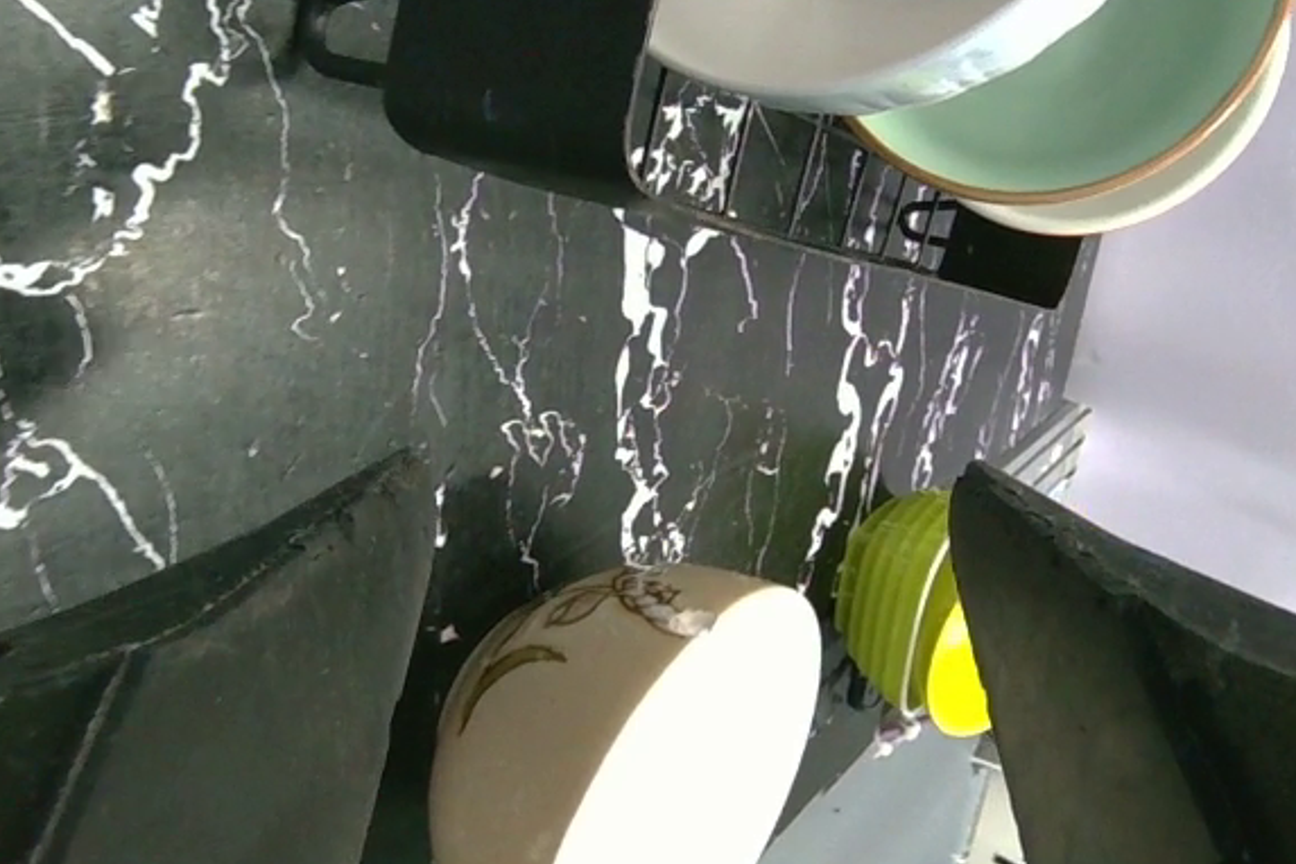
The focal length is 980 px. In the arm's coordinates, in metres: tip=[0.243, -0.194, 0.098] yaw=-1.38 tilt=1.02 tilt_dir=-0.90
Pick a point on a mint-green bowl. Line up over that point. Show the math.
Mint-green bowl: at (1098, 114)
Where the gripper would land: (339, 333)
Gap right in the image ≈ 0.179 m
Gap up in the image ≈ 0.022 m
Image right, in the arm's axes = (cos(yaw), sin(yaw)) = (cos(-1.38), sin(-1.38)) = (0.190, -0.982)
Image up, in the arm's axes = (-sin(yaw), cos(yaw)) = (0.982, 0.190)
Move = gap right × image right + gap up × image up = 0.179 × (0.190, -0.982) + 0.022 × (0.982, 0.190) = (0.056, -0.172) m
Goal = tip + move = (0.243, -0.194) + (0.056, -0.172) = (0.299, -0.366) m
Length of the move = √(0.056² + (-0.172)²) = 0.181 m
Already lined up (within 0.02 m)? 0.181 ≥ 0.02, so no
